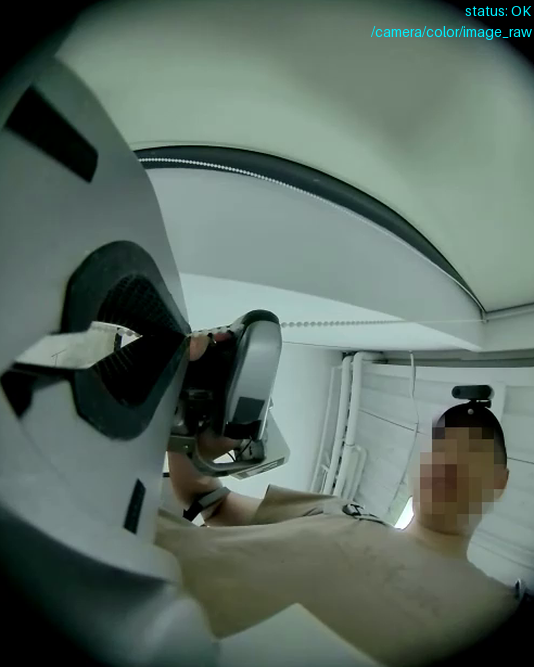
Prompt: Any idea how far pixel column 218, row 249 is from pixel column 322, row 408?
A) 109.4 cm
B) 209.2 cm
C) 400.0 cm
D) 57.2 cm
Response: B

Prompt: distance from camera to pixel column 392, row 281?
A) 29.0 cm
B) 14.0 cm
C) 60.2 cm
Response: A

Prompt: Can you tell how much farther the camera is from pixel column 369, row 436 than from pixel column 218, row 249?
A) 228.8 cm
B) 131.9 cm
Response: B

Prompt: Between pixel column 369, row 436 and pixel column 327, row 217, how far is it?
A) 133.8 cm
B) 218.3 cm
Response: B

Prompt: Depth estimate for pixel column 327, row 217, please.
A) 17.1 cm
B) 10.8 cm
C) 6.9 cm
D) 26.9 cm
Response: D

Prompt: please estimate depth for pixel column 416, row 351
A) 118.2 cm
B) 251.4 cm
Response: A

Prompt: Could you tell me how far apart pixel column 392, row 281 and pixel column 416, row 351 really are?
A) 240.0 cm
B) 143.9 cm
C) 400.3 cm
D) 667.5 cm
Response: B

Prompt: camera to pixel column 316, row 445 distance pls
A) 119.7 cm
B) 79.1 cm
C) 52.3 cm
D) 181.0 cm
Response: D

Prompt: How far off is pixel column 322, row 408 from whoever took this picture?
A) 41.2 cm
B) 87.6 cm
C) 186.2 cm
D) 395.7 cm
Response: C

